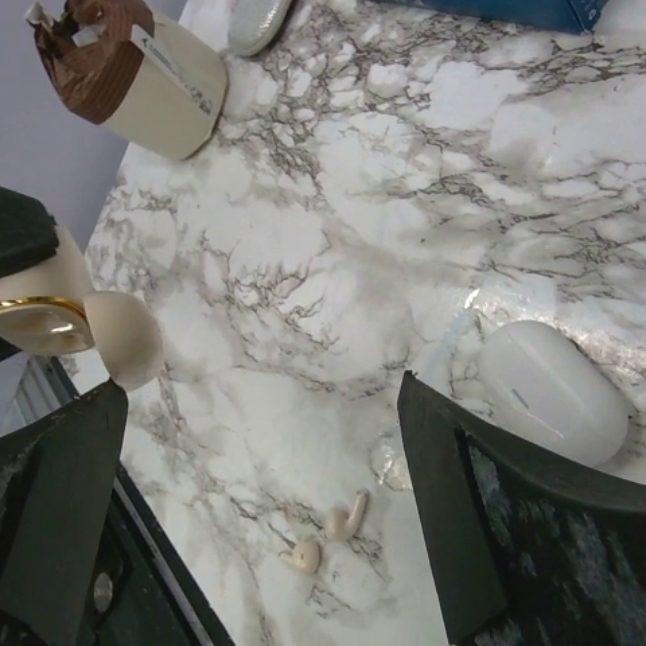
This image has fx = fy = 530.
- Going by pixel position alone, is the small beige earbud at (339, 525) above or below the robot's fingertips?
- below
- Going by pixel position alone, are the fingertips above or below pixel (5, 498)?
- above
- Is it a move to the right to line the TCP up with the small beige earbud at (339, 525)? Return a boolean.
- true
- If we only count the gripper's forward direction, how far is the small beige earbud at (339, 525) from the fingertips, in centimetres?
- roughly 2.0 centimetres
